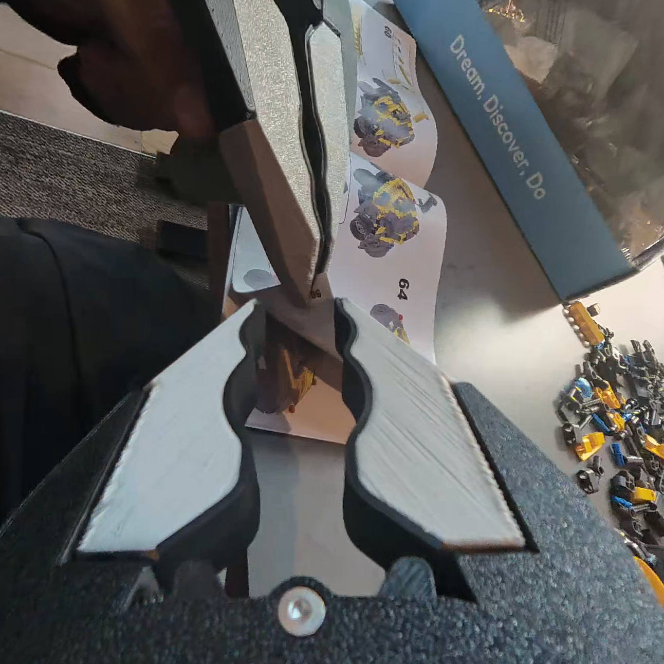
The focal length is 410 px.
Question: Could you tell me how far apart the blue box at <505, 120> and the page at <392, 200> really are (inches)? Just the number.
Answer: 6.6

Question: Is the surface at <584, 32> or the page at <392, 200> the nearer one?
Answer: page at <392, 200>

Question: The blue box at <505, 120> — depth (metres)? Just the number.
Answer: 0.350

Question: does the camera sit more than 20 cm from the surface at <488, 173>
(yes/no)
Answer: Yes

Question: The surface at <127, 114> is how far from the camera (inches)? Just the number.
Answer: 6.7

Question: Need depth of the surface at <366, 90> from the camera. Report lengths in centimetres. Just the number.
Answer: 27.6

